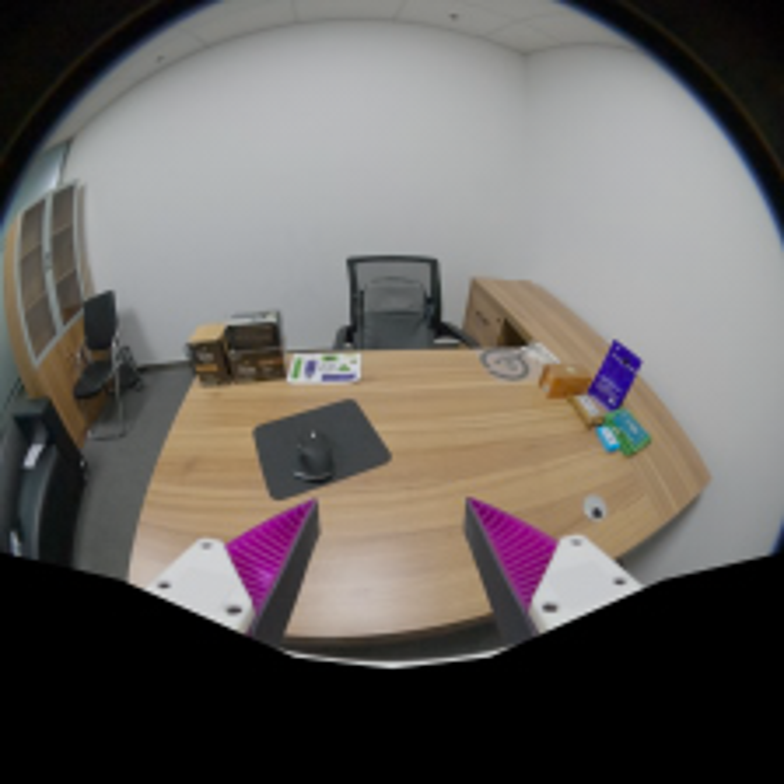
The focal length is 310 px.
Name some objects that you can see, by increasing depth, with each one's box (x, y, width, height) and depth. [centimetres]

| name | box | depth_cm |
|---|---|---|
| black computer mouse | [294, 430, 38, 53] | 54.7 |
| black mouse pad | [252, 399, 140, 101] | 62.3 |
| blue box | [595, 427, 25, 25] | 65.8 |
| dark brown box | [186, 322, 45, 63] | 66.2 |
| green packet | [606, 410, 45, 45] | 67.3 |
| dark brown box | [224, 312, 60, 38] | 68.6 |
| blue box | [588, 340, 52, 70] | 72.3 |
| dark brown box | [228, 350, 59, 32] | 72.9 |
| orange cardboard box | [539, 364, 53, 35] | 75.7 |
| white green package | [287, 354, 73, 31] | 82.8 |
| black chair | [332, 256, 148, 94] | 122.3 |
| wooden cabinet | [462, 280, 70, 66] | 144.2 |

